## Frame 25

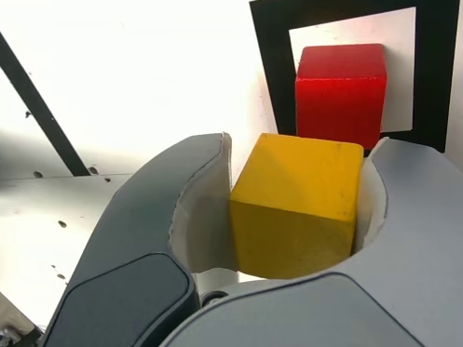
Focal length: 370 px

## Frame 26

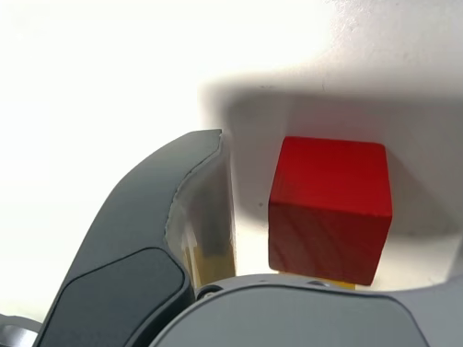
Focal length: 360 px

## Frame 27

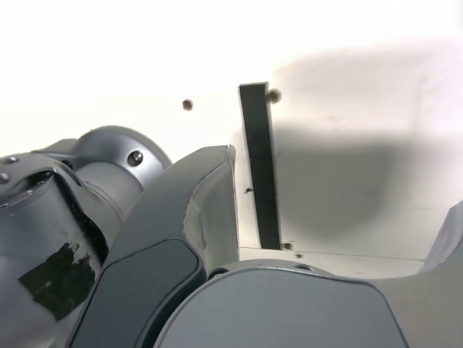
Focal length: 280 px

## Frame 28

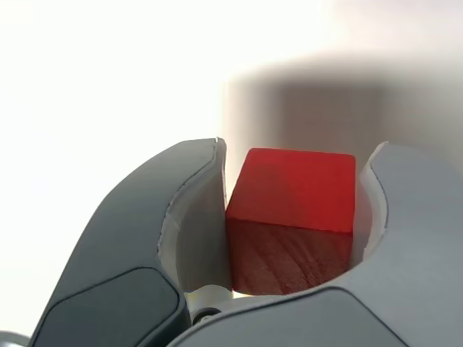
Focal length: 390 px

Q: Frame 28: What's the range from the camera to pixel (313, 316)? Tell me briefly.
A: The photo places pixel (313, 316) at a depth of 5.9 cm.
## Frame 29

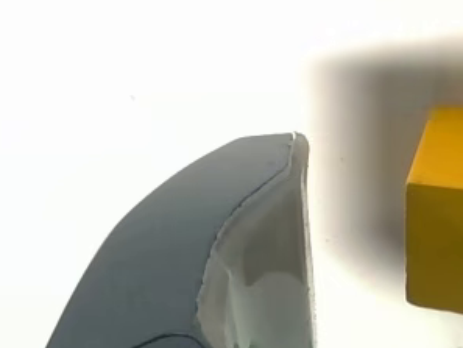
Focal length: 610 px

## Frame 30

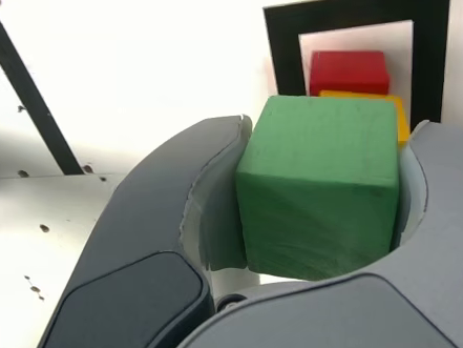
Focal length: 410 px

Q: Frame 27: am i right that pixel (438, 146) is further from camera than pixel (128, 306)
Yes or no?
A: yes
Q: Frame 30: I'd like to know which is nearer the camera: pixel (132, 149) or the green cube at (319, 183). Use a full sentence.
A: Between the green cube at (319, 183) and pixel (132, 149), the nearer to the camera turns out to be the green cube at (319, 183).
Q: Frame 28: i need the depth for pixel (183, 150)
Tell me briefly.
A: Pixel (183, 150) has a depth from the camera of 10.7 cm.
